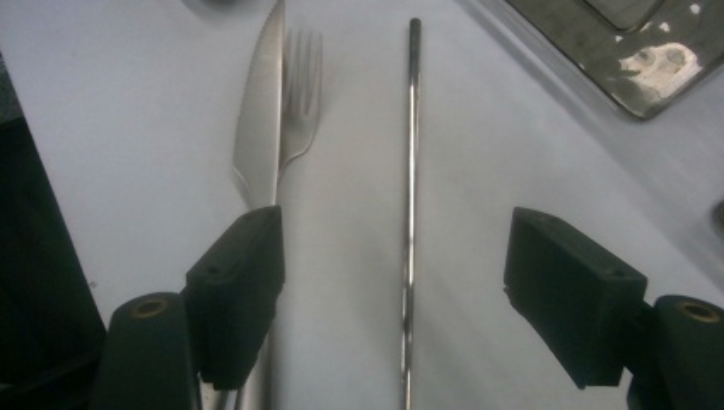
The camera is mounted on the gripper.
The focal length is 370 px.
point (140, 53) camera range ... 8.3 in
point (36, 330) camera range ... 8.1 in
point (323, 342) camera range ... 6.2 in
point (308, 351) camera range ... 6.1 in
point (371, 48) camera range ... 8.3 in
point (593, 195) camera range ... 7.0 in
